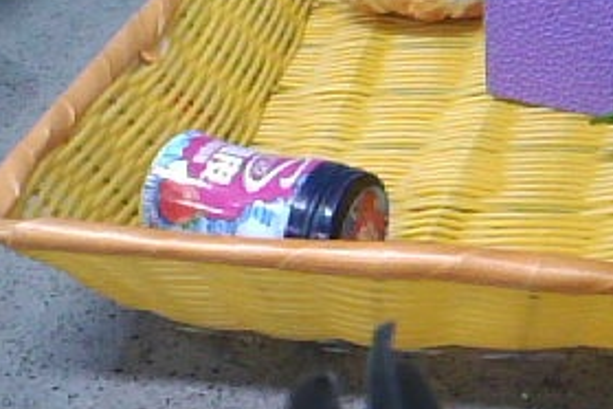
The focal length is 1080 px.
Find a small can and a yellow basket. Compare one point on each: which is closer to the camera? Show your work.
Small can: at (209, 183), depth ~ 37.1 cm
Yellow basket: at (541, 231), depth ~ 40.9 cm
Depths: 37.1 < 40.9
Closer: small can
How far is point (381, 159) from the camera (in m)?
0.462
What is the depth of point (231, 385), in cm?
36.5
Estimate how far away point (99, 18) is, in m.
0.630
